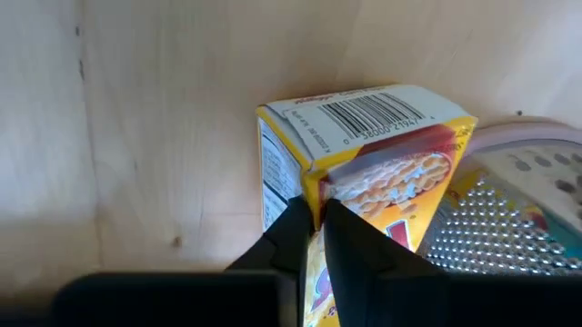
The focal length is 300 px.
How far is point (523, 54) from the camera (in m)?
0.147
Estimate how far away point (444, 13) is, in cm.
12.5
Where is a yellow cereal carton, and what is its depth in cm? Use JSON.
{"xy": [362, 146], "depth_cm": 9.5}
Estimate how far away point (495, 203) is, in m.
0.149
